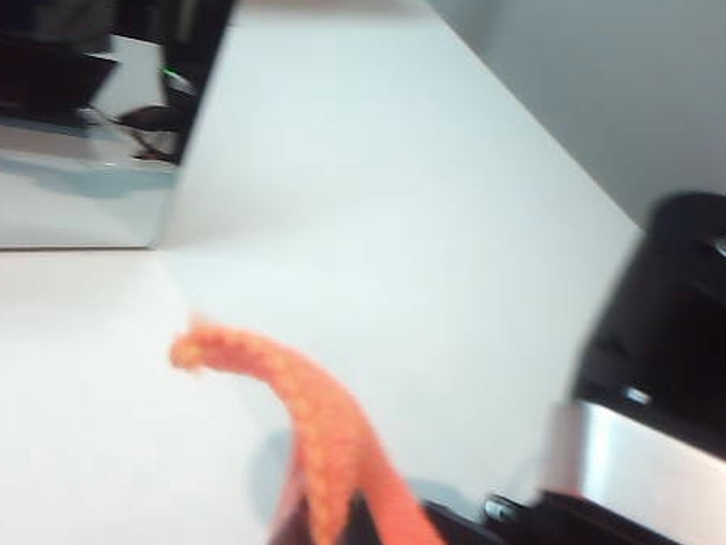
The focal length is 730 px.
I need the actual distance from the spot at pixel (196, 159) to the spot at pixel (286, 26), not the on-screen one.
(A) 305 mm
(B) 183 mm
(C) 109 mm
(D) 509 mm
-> A
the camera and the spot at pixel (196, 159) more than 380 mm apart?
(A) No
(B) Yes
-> B
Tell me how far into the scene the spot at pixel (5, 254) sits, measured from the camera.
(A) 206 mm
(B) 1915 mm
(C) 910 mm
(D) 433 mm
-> D
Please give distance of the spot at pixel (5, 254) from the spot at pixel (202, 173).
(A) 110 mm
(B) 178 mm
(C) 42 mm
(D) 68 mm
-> B
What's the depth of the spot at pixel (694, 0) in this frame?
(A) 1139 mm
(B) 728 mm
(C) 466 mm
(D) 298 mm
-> A
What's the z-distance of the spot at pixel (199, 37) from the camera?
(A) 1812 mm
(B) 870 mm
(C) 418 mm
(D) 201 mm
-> C
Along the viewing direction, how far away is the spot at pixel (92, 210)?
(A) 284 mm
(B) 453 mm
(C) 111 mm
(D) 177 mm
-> B
